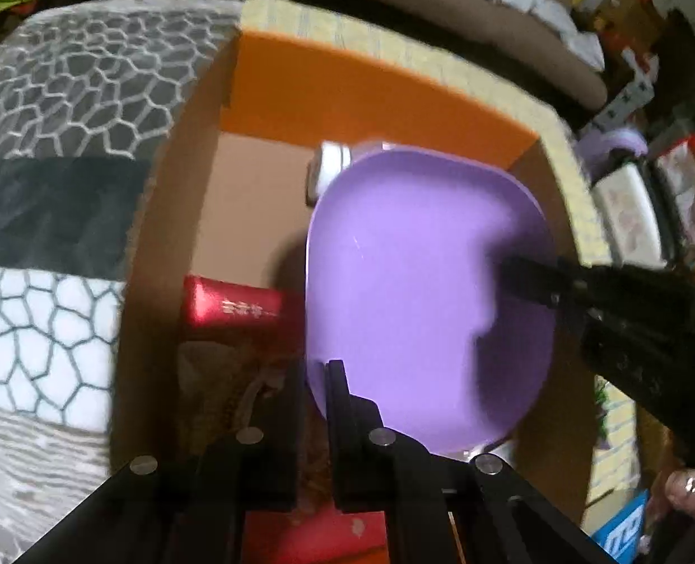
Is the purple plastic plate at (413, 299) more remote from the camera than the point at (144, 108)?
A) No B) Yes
A) No

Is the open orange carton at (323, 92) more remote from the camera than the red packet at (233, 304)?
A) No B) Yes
B) Yes

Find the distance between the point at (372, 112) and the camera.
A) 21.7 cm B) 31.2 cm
A) 21.7 cm

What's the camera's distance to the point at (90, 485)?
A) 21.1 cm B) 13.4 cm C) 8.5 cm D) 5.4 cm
B) 13.4 cm

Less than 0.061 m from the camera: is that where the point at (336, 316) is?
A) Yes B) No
B) No

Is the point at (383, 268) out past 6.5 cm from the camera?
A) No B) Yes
B) Yes

